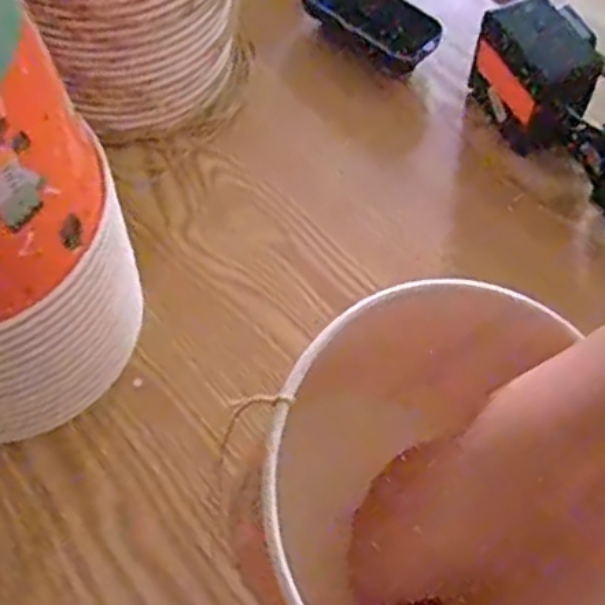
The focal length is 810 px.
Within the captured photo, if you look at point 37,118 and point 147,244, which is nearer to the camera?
point 37,118

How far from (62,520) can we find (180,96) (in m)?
0.294

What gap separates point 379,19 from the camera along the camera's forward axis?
1.980ft

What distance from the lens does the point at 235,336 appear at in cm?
48.9

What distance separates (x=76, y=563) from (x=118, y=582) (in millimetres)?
25

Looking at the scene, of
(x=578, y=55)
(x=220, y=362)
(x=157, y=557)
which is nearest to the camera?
(x=157, y=557)

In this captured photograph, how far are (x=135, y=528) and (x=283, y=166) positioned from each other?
0.266 metres

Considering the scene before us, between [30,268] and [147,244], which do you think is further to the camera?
[147,244]

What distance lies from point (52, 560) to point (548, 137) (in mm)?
404

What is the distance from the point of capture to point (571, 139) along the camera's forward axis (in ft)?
1.771

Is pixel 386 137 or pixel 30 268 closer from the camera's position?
pixel 30 268

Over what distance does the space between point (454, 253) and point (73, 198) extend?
25.9 cm

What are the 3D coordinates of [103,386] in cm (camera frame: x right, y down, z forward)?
(-11.4, 4.8, 46.2)

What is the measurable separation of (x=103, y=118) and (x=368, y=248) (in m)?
0.198

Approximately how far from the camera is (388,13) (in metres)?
0.605

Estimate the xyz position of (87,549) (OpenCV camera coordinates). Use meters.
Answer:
(-0.113, 0.129, 0.417)

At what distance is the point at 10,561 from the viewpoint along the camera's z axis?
1.347 feet

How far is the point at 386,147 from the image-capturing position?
572 mm

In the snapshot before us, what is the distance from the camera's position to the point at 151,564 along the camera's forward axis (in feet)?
1.365

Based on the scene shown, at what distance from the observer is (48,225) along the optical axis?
13.83 inches

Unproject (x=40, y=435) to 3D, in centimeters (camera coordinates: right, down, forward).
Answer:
(-14.6, 7.4, 44.8)

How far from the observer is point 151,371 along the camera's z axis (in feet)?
1.551

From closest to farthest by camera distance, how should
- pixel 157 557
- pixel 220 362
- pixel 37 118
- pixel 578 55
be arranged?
pixel 37 118
pixel 157 557
pixel 220 362
pixel 578 55
